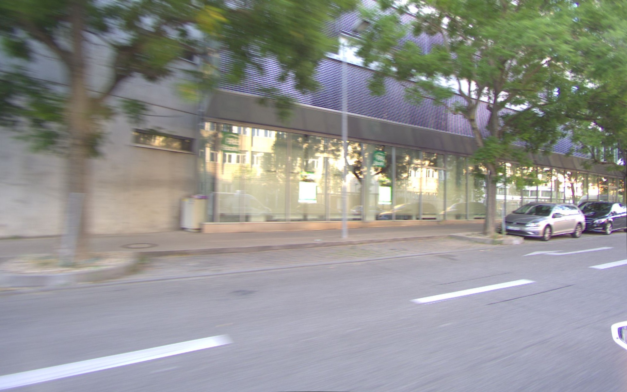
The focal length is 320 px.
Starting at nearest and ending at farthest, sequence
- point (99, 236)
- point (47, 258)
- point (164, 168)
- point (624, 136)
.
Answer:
1. point (47, 258)
2. point (99, 236)
3. point (164, 168)
4. point (624, 136)

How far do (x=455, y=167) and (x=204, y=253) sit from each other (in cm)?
1539

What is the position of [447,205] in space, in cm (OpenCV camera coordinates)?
(729, 41, 1784)

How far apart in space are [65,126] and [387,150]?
1298cm

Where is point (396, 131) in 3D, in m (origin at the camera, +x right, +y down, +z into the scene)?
(3.52, -2.81, 14.03)

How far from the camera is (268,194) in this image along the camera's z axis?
40.5ft

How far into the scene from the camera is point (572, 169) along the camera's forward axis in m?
24.5

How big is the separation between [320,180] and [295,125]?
339cm

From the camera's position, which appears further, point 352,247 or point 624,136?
point 624,136

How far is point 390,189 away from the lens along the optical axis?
17.9 metres

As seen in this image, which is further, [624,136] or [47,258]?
[624,136]

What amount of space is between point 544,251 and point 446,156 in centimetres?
899

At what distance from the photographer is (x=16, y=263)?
566 centimetres

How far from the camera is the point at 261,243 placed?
9.11m

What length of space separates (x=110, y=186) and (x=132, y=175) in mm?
716

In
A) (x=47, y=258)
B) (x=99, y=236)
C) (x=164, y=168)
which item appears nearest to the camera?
(x=47, y=258)

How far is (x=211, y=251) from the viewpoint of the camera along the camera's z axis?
8.33 m

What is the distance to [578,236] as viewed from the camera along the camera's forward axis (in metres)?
13.5

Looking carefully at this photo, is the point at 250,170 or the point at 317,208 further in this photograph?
the point at 317,208

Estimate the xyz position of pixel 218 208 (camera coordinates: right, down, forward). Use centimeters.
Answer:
(-342, 33, 1133)

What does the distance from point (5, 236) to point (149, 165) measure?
3940 mm

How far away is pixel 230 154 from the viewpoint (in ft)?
42.8

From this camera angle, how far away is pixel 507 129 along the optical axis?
1331 cm
